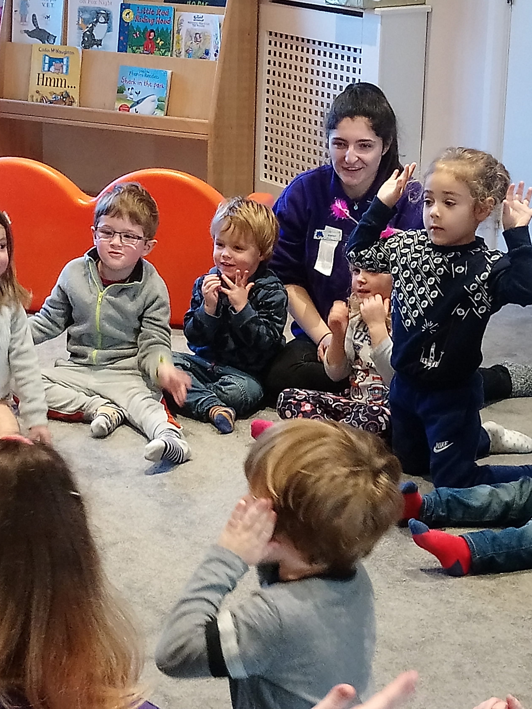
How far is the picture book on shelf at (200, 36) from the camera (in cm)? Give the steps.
Edges: (173, 34), (221, 38)
Physical size ≈ 18.0 cm
Apparent size = √((221 - 173)² + (38 - 34)²) = 48 px
Focal length ≈ 1300 px
Depth = focal length · physical size / apparent size = 1300 · 18.0 / 48 = 487.5 cm
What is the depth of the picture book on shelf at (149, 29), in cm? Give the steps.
Edges: (119, 29), (172, 29)
Physical size ≈ 20.9 cm
Apparent size = 172 - 119 = 53 px
Depth = focal length · physical size / apparent size = 1300 · 20.9 / 53 = 512.6 cm
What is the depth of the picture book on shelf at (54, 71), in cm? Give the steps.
Edges: (55, 45), (55, 104)
Physical size ≈ 24.2 cm
Apparent size = 104 - 45 = 59 px
Depth = focal length · physical size / apparent size = 1300 · 24.2 / 59 = 533.2 cm
